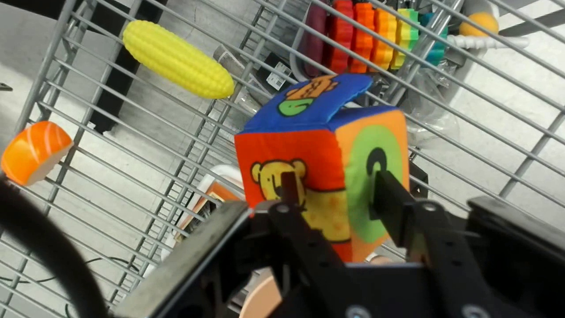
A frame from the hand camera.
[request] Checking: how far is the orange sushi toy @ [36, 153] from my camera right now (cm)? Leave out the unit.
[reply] 25.4
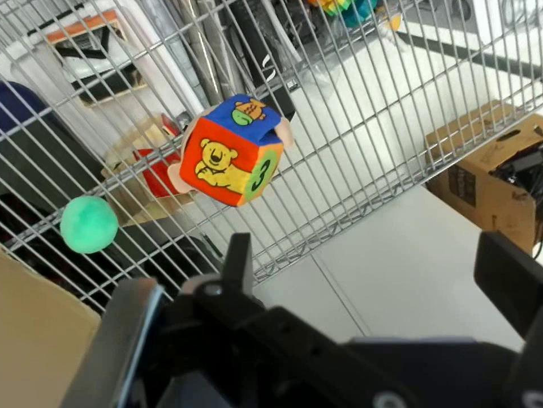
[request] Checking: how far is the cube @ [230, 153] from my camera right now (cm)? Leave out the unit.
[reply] 44.2
